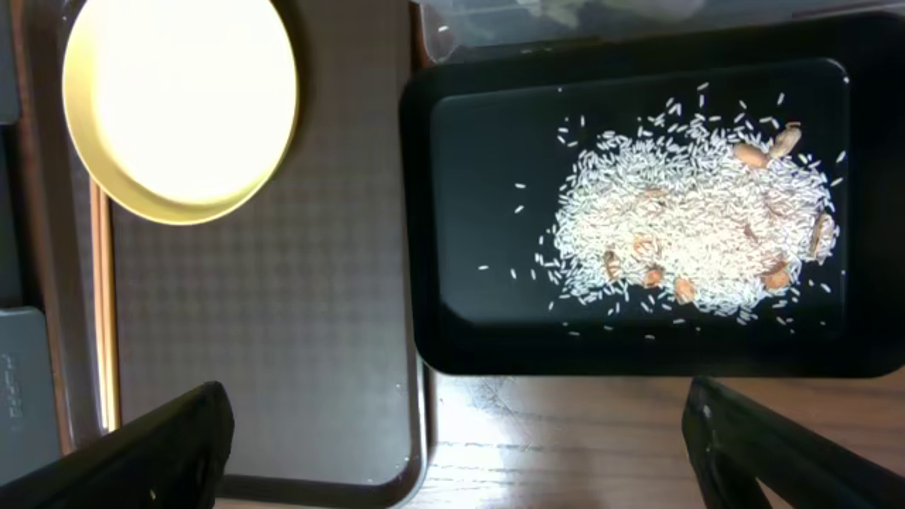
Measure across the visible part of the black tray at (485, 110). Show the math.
Real span ≈ 27.8 cm
Opposite edges: (406, 195), (895, 195)
Span in the image = 895 - 406 = 489 px
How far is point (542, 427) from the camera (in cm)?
31.6
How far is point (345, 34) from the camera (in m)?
0.31
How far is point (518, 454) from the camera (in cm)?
32.1
